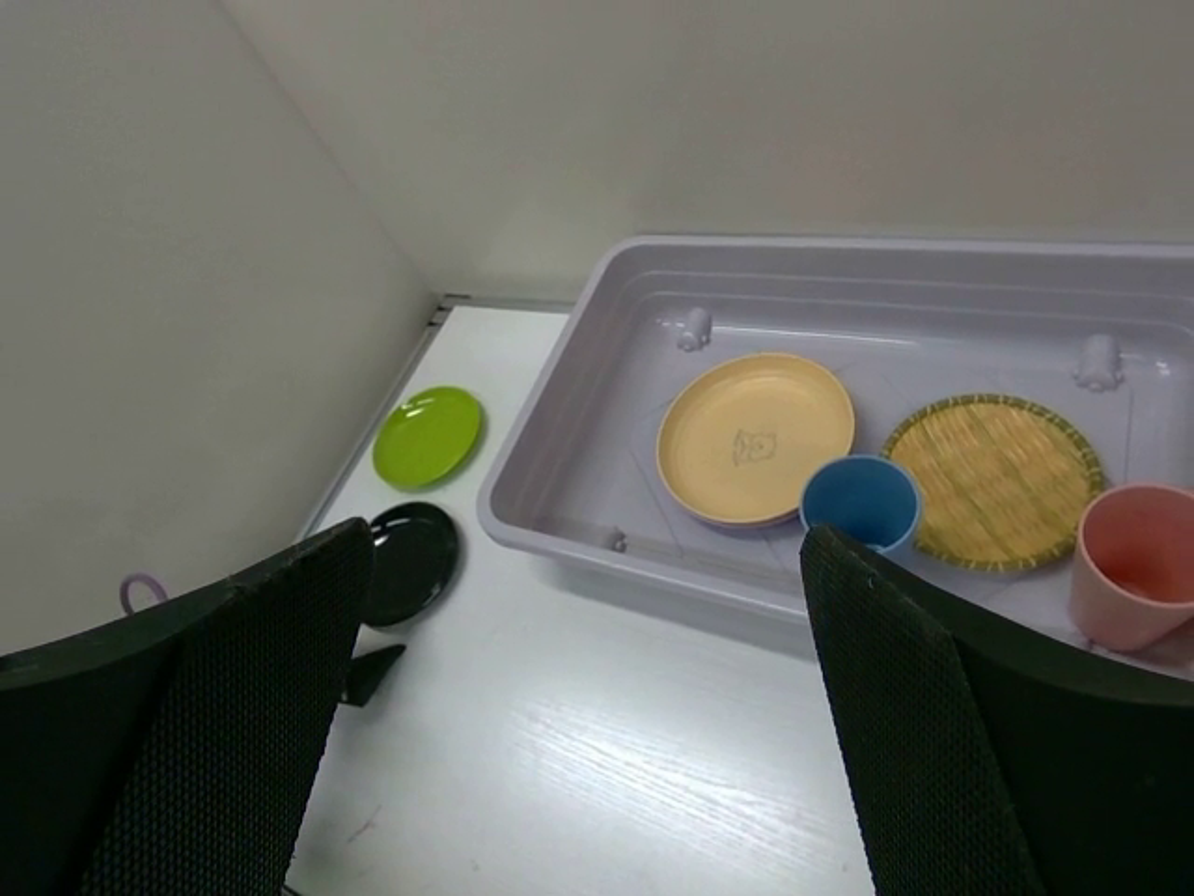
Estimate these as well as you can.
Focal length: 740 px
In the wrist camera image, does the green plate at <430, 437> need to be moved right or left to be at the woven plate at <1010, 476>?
right
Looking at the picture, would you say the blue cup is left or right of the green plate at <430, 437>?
right
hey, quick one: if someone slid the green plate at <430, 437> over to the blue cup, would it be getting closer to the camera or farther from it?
closer
